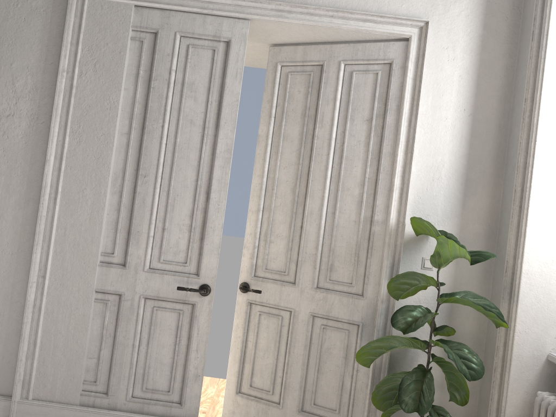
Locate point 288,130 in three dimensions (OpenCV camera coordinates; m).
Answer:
(0.07, -0.60, 3.53)

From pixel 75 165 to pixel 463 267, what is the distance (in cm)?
265

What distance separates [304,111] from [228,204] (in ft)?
136

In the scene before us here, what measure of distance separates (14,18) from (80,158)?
1049 millimetres

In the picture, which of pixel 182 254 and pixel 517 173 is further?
pixel 182 254

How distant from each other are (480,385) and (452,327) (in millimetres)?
411

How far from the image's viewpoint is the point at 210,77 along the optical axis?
325cm

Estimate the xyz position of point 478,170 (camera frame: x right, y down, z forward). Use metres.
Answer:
(1.32, -0.28, 3.16)

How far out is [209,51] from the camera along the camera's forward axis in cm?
325

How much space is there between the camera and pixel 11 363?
3163 millimetres

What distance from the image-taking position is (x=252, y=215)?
141 inches

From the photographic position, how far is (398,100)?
10.5 feet

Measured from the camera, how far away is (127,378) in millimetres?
3169

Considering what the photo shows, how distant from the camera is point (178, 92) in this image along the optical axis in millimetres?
3244

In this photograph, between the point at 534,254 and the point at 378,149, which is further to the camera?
the point at 378,149

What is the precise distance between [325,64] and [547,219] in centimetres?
176

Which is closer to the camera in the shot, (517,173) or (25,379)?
(517,173)

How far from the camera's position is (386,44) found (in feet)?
10.7

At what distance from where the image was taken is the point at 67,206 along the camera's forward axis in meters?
3.19

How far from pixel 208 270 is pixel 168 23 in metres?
1.68

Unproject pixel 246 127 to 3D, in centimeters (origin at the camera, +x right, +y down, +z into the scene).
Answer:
(-282, -766, 4349)
